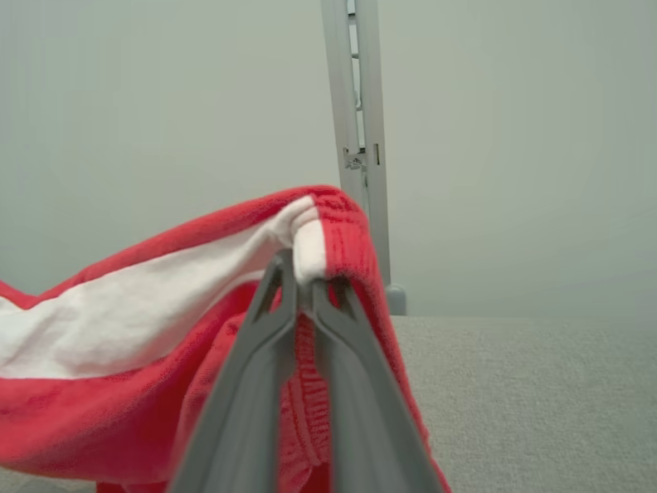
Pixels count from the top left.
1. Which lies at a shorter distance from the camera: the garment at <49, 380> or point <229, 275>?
point <229, 275>
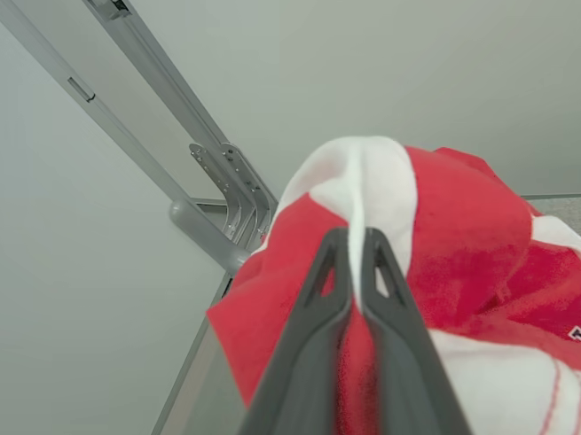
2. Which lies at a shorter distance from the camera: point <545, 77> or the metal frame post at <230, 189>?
point <545, 77>
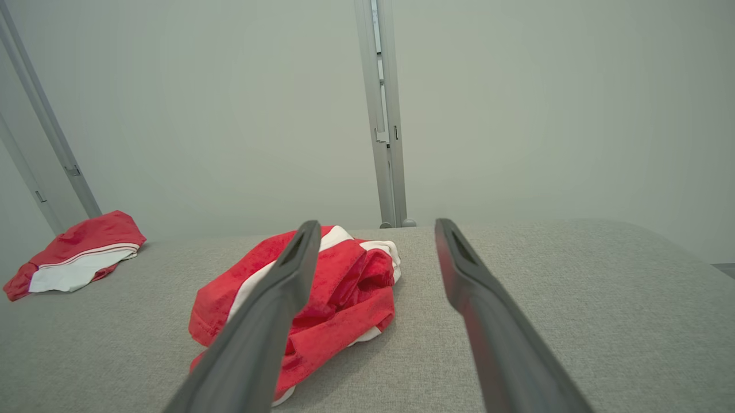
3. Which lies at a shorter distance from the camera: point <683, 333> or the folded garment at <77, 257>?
point <683, 333>
